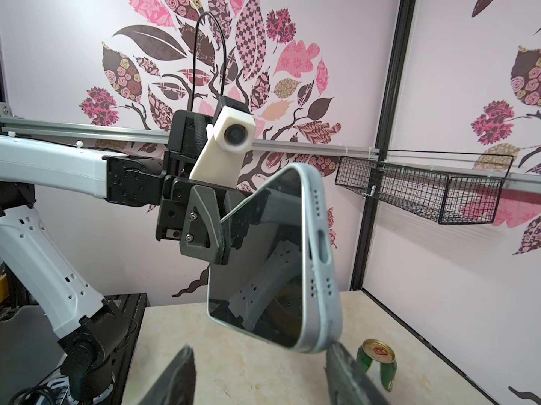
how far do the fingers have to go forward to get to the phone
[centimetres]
2.6

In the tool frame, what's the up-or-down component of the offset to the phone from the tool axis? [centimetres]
up: 0.5

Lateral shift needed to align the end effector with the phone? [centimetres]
right: 0.5

